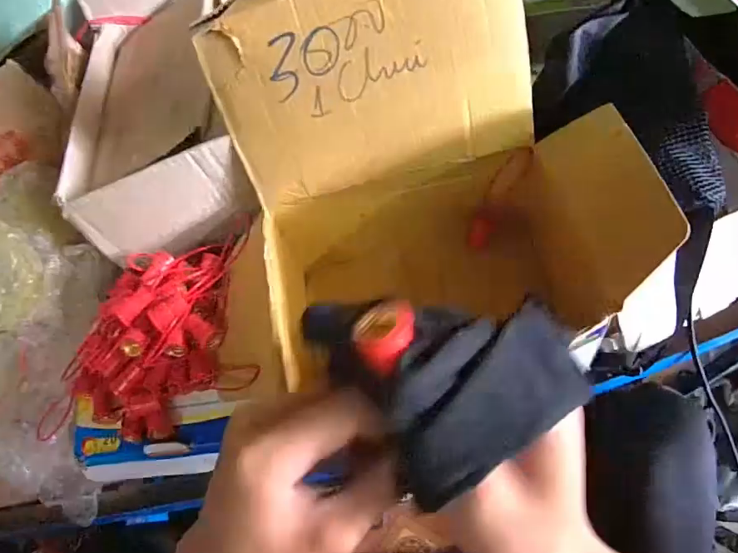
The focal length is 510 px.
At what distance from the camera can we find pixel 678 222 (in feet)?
0.801

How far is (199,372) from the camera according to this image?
32.8cm

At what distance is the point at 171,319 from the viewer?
328 millimetres

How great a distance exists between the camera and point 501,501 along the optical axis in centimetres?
17.0

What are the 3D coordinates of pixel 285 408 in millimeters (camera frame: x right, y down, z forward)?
(-33, 51, 193)

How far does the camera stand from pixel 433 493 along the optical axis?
0.526ft

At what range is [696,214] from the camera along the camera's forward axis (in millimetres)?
269

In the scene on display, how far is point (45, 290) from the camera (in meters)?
0.367

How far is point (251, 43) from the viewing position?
263 millimetres

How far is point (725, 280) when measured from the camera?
344 mm
